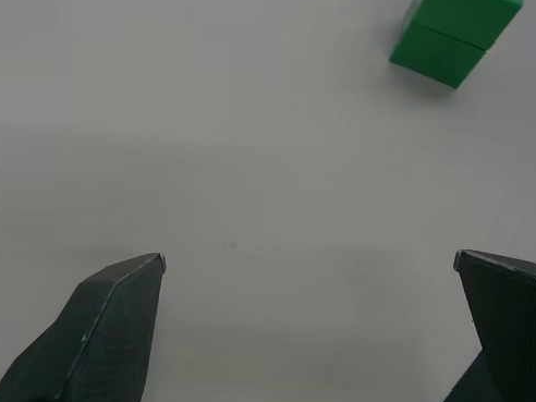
Looking at the picture, what's the actual width of the green cube seen at (x=441, y=58)? No need to be exact.
15 millimetres.
Compute the real length of the green cube seen at (x=441, y=58). No need to be exact.
27 millimetres.
Distance of the green cube seen at (x=441, y=58) from the lens? No need to be exact.
155 millimetres.
